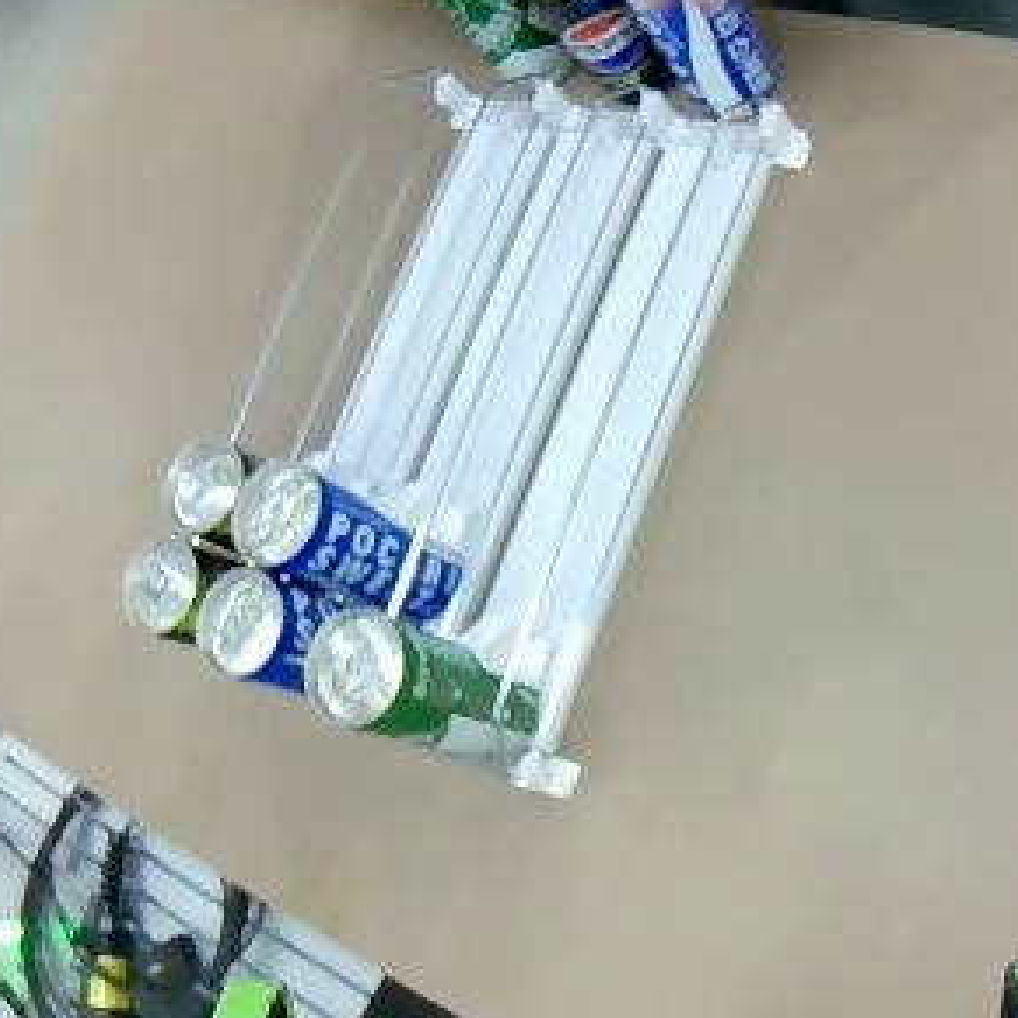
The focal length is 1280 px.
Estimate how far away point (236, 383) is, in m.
0.795
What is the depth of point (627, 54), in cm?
67.4
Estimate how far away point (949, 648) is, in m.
0.586
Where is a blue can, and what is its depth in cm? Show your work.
Pixel: (260, 624)
Opposite edges: (246, 681), (280, 582)
Span in the image = sqrt((280 - 246)**2 + (681 - 582)**2) = 105 px
Real span ~ 4.8 cm
Distance = focal length * real span / span in the image = 1280 * 4.8 / 105 = 58.5 cm
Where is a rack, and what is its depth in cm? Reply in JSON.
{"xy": [509, 411], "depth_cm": 70.0}
